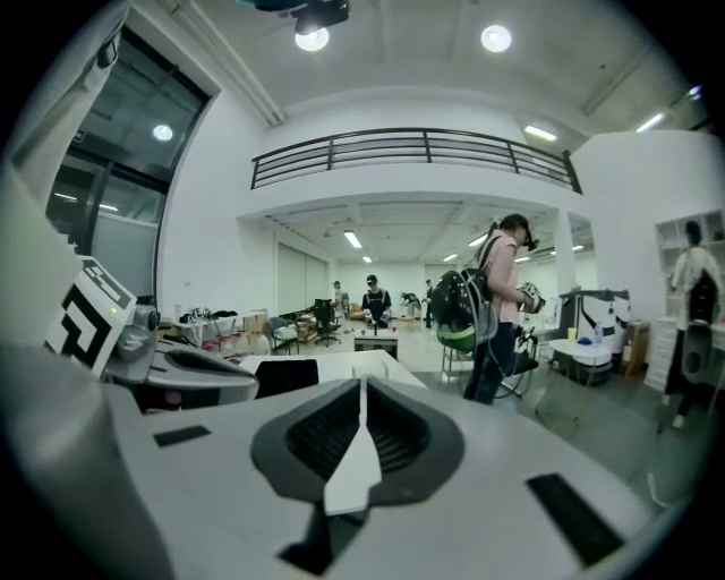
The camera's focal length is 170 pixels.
Measure the point at (324, 340) to the point at (344, 175), straight line. Answer in m. No need to be exact.
Answer:
about 3.7m
What is the distance between the camera and the point at (299, 162) (m)? No need to be exact.
Answer:
about 2.4m
Check whether the point at (418, 279) lies at a greater depth than the point at (344, 175). Return a boolean.
Answer:
true
